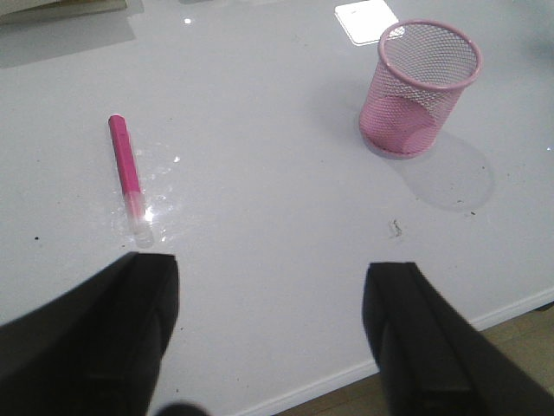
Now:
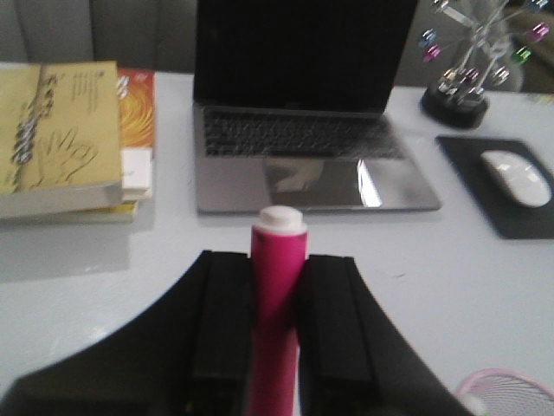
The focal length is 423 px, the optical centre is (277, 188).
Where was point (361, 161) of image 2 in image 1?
out of view
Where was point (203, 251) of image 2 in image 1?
on the gripper
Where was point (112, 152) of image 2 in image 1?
out of view
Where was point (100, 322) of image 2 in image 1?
[126, 73]
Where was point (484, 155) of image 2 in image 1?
out of view
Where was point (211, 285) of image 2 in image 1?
on the gripper
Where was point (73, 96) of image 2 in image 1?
out of view
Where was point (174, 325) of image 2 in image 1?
on the gripper
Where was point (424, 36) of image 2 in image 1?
out of view
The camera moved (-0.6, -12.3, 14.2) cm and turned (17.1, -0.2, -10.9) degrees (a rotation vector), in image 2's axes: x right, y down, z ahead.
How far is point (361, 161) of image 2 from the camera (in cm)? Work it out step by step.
Match in image 1: out of view, so can't triangulate
Depth by eye ~ 57.2 cm
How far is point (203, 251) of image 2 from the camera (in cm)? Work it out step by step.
Match in image 1: it moves with the camera, so can't triangulate
Depth by eye ~ 11.8 cm
